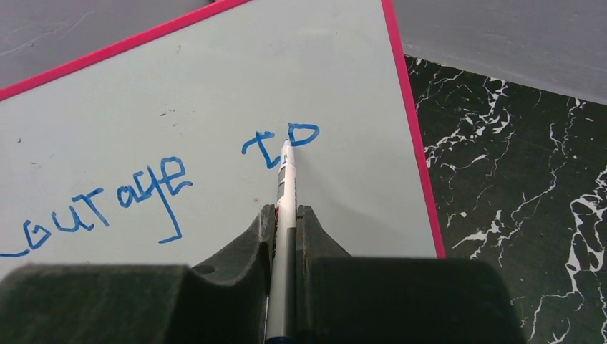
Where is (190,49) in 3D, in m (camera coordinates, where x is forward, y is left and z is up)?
(0.183, 0.067, 0.074)

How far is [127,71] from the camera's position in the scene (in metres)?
0.188

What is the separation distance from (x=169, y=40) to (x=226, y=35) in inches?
1.35

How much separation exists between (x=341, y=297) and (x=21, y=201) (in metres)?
0.281

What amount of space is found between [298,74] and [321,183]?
72 mm

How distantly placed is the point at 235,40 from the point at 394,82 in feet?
0.318

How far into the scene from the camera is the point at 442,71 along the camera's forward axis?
1.386ft

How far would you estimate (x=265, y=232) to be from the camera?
0.104 m

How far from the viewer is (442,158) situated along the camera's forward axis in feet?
1.180

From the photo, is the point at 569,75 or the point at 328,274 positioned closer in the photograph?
the point at 328,274

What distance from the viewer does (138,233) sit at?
22.9cm

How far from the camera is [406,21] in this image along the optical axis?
433 mm

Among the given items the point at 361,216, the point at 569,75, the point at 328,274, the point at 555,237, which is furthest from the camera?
the point at 569,75

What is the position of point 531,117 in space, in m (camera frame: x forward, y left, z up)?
(0.356, -0.264, 0.066)

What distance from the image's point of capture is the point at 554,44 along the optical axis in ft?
1.112

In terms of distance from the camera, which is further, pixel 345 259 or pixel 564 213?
pixel 564 213

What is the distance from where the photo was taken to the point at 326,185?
211 millimetres

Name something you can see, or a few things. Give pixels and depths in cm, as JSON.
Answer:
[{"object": "white marker", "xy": [287, 193], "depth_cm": 14.7}]
